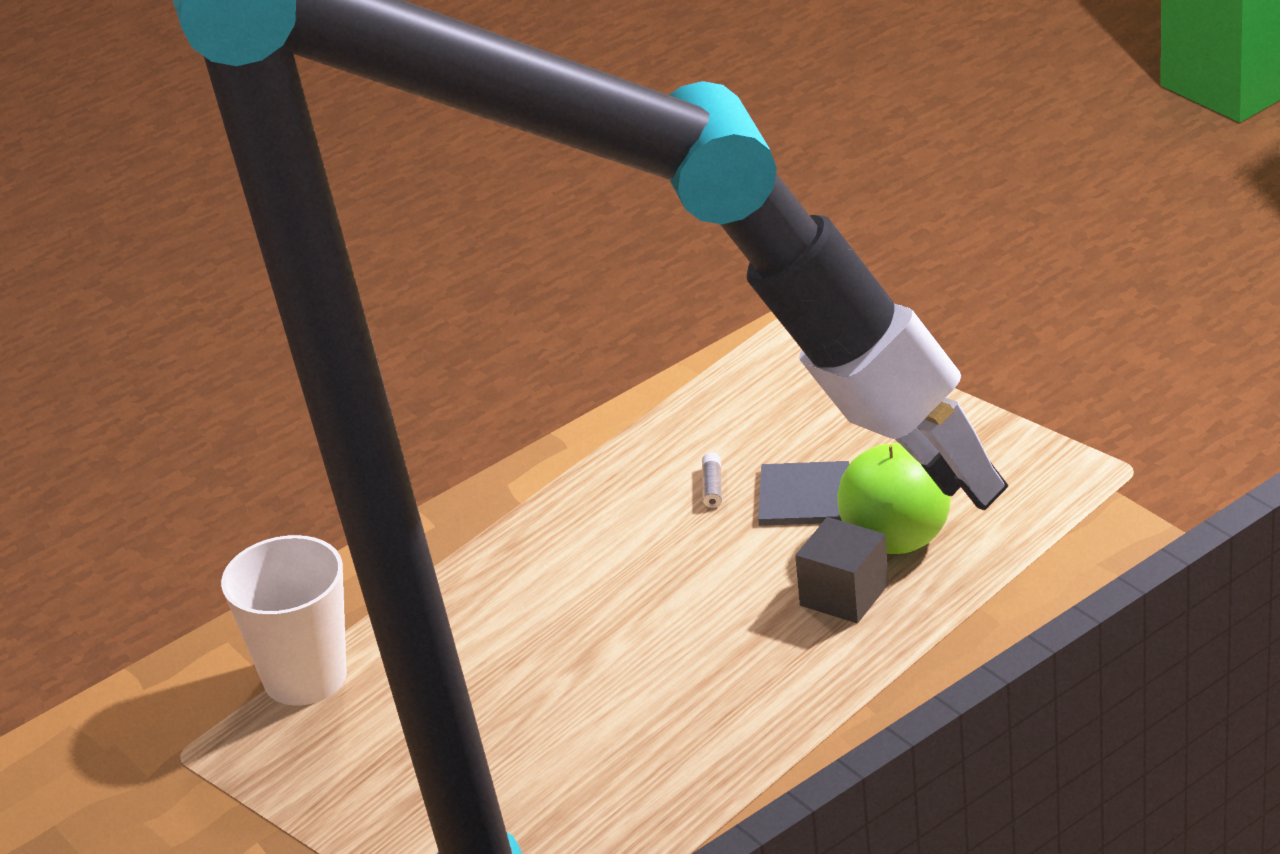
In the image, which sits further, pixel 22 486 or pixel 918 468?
pixel 22 486

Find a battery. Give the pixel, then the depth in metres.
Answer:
(711, 480), 2.230 metres

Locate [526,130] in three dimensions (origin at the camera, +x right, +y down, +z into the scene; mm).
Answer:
(-58, -151, 1528)

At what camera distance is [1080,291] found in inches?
142.66

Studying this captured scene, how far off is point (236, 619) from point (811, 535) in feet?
1.331

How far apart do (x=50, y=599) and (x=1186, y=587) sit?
196.9 centimetres

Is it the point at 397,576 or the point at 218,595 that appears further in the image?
the point at 218,595

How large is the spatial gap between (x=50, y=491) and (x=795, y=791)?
214.2cm

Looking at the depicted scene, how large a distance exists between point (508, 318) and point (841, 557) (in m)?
1.652

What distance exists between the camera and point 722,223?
5.235 ft

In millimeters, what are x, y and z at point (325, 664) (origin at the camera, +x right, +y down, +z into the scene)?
(-218, 165, 2079)

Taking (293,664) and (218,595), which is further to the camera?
(218,595)

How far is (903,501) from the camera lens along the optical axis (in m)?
2.113

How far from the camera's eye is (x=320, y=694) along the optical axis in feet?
6.870

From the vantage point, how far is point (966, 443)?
5.456 ft

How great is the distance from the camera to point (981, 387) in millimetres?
3490

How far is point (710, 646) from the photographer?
2.102m

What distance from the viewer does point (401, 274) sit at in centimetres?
380.4

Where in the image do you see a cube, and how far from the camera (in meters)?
(842, 569), 2.082 meters
